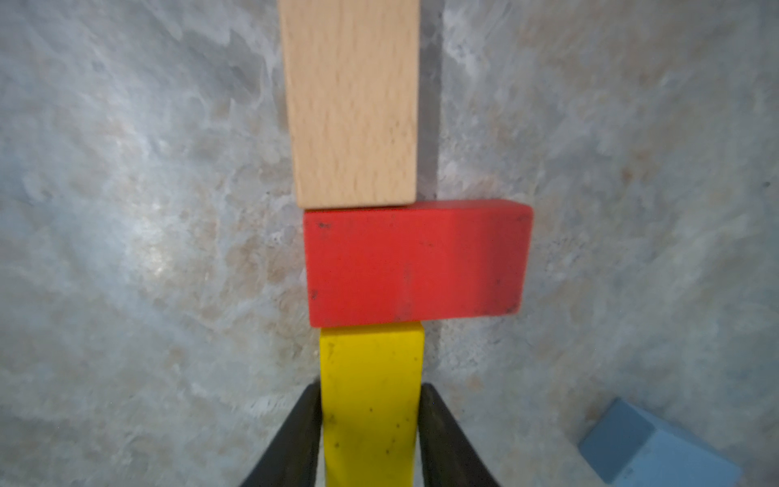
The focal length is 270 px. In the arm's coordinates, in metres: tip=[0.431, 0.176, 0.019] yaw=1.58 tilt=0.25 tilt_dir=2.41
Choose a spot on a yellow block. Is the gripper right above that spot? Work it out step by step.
Yellow block: at (371, 357)
Spot straight below the gripper: (374, 398)
Error right in the image ≈ -0.003 m
Error up in the image ≈ 0.024 m
Image right, in the arm's axes = (cos(yaw), sin(yaw)) = (cos(1.58), sin(1.58)) = (-0.009, 1.000)
Image up, in the arm's axes = (-sin(yaw), cos(yaw)) = (-1.000, -0.009)
Move = error right × image right + error up × image up = -0.003 × (-0.009, 1.000) + 0.024 × (-1.000, -0.009) = (-0.024, -0.003) m
Target = tip + move = (0.431, 0.176) + (-0.024, -0.003) = (0.407, 0.173) m
Length of the move = √((-0.024)² + (-0.003)²) = 0.024 m
Lined up (within 0.02 m)? 0.024 ≥ 0.02, so no
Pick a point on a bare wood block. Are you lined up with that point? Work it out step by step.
Bare wood block: at (350, 43)
Spot straight below the gripper: (374, 398)
Error right in the image ≈ -0.007 m
Error up in the image ≈ 0.097 m
Image right, in the arm's axes = (cos(yaw), sin(yaw)) = (cos(1.58), sin(1.58)) = (-0.009, 1.000)
Image up, in the arm's axes = (-sin(yaw), cos(yaw)) = (-1.000, -0.009)
Move = error right × image right + error up × image up = -0.007 × (-0.009, 1.000) + 0.097 × (-1.000, -0.009) = (-0.097, -0.008) m
Target = tip + move = (0.431, 0.176) + (-0.097, -0.008) = (0.334, 0.168) m
Length of the move = √((-0.097)² + (-0.008)²) = 0.097 m
Lined up (within 0.02 m)? 0.097 ≥ 0.02, so no
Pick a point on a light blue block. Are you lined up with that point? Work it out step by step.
Light blue block: at (639, 452)
Spot straight below the gripper: (374, 398)
Error right in the image ≈ 0.102 m
Error up in the image ≈ -0.026 m
Image right, in the arm's axes = (cos(yaw), sin(yaw)) = (cos(1.58), sin(1.58)) = (-0.009, 1.000)
Image up, in the arm's axes = (-sin(yaw), cos(yaw)) = (-1.000, -0.009)
Move = error right × image right + error up × image up = 0.102 × (-0.009, 1.000) + (-0.026) × (-1.000, -0.009) = (0.025, 0.102) m
Target = tip + move = (0.431, 0.176) + (0.025, 0.102) = (0.456, 0.278) m
Length of the move = √(0.025² + 0.102²) = 0.105 m
Lined up (within 0.02 m)? 0.105 ≥ 0.02, so no
